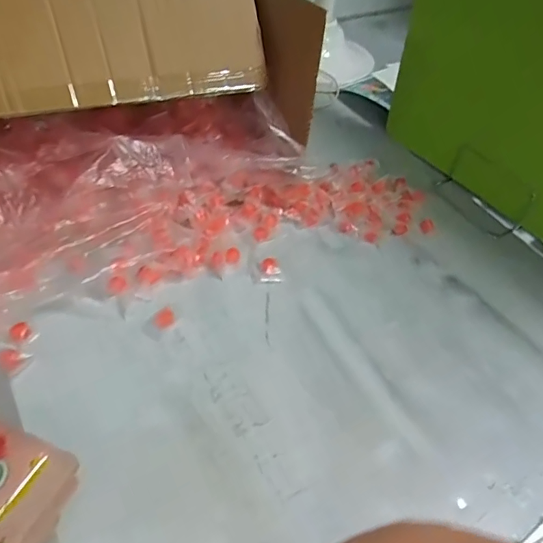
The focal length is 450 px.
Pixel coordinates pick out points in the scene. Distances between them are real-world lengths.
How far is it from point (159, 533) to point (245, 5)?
612mm

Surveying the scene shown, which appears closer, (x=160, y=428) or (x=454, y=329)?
(x=160, y=428)

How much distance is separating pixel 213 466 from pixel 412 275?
369 millimetres

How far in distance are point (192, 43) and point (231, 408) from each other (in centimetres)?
45.3

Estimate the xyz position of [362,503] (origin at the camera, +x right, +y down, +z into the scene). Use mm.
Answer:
(86, 220, 425)

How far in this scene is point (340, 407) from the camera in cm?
49.7

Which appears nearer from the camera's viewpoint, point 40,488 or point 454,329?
point 40,488

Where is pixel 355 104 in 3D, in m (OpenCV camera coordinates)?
(0.184, -0.366, 0.988)

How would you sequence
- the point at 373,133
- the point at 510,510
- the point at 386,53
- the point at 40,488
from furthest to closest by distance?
the point at 386,53, the point at 373,133, the point at 510,510, the point at 40,488

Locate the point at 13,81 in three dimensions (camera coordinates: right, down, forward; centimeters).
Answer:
(-29.2, -21.6, 51.0)

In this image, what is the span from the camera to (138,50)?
1.815ft

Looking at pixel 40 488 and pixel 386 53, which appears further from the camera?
pixel 386 53

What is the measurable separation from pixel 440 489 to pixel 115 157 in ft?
1.734

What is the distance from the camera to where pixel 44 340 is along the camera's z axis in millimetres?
510

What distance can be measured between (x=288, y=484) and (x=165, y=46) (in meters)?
0.528

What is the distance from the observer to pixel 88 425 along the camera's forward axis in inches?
17.72

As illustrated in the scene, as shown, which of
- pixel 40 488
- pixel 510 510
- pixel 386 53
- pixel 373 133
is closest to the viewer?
pixel 40 488

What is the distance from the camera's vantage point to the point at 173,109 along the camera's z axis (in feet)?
2.256

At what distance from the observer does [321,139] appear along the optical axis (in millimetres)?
952

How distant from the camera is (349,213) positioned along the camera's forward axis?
0.702 m

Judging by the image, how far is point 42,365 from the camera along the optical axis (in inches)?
19.44

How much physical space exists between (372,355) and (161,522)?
0.953 feet

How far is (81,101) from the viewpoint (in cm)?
53.1
